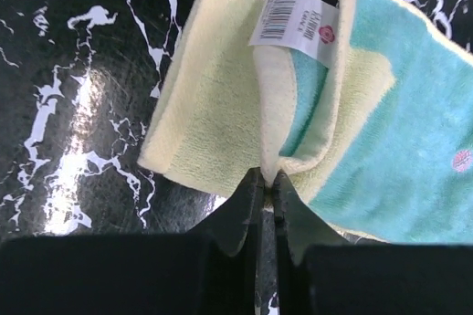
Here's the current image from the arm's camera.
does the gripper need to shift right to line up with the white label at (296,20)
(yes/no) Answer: yes
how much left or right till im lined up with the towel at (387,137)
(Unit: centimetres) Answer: 6.7 centimetres right, more or less.
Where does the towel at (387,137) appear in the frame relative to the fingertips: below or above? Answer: The towel at (387,137) appears above the fingertips in the frame.
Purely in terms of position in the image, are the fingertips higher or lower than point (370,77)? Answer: In the image, the fingertips appear lower than point (370,77).
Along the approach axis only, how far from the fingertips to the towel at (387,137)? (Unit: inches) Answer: Estimated 2.0 inches.
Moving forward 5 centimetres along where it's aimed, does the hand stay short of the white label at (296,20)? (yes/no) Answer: yes
